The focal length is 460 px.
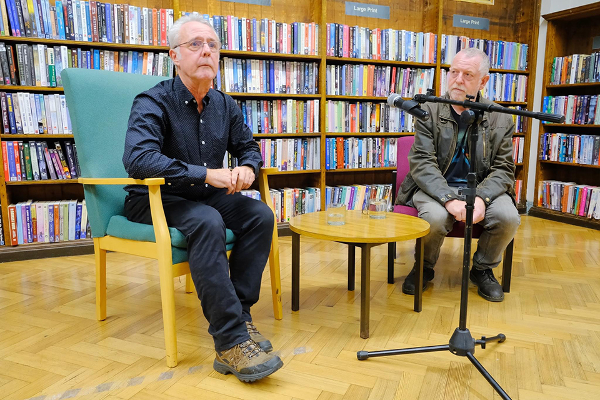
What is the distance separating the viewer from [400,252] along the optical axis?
2.94m

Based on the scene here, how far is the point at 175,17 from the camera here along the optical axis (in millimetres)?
2992

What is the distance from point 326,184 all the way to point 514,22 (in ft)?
7.79

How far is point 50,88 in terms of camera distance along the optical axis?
9.17 ft

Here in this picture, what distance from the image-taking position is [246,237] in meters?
1.67

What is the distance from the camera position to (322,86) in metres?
3.41

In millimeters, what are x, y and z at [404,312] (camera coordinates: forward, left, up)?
(1982, -446, -484)

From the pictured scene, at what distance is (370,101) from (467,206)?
2549 mm

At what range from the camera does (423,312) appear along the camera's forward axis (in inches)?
78.0

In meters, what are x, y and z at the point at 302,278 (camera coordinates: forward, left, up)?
(2.46, -0.01, -0.42)

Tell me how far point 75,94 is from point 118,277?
1.09 metres

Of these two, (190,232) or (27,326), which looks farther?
(27,326)

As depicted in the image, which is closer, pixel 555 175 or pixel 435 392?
pixel 435 392

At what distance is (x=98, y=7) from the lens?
9.25 feet

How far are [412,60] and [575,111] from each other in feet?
4.67

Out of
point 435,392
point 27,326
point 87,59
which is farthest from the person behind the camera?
point 87,59

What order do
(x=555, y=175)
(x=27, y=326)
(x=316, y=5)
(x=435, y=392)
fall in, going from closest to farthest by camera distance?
(x=435, y=392) → (x=27, y=326) → (x=316, y=5) → (x=555, y=175)

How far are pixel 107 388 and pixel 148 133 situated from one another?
84cm

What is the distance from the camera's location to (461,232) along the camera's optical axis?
85.1 inches

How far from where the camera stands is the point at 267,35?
3.22 metres

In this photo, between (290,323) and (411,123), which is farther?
(411,123)

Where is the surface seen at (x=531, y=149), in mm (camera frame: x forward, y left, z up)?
(4211, -2109, 464)

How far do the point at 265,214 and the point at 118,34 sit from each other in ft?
6.23
